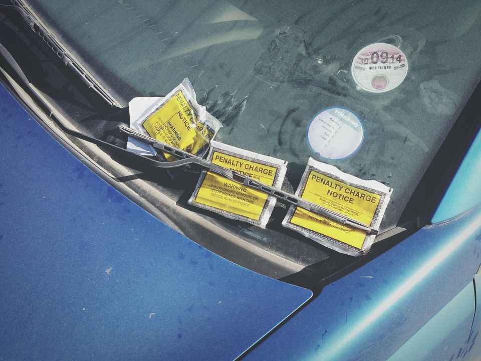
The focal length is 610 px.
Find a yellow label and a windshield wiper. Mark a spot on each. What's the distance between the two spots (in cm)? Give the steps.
Yellow label: pixel (337, 203), depth ≈ 84.3 cm
Windshield wiper: pixel (244, 181), depth ≈ 82.0 cm
Difference in the image plane ≈ 13.1 cm
Depth difference = 84.3 - 82.0 = 2.3 cm
Distance = sqrt(difference in the image plane^2 + depth difference^2) = sqrt(13.1^2 + 2.3^2) = 13.3 cm
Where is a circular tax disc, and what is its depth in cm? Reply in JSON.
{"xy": [379, 67], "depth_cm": 87.0}
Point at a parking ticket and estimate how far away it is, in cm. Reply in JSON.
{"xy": [340, 202], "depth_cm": 84.2}
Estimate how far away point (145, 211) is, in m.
0.866
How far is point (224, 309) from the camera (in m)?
0.813
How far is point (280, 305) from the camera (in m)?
0.810
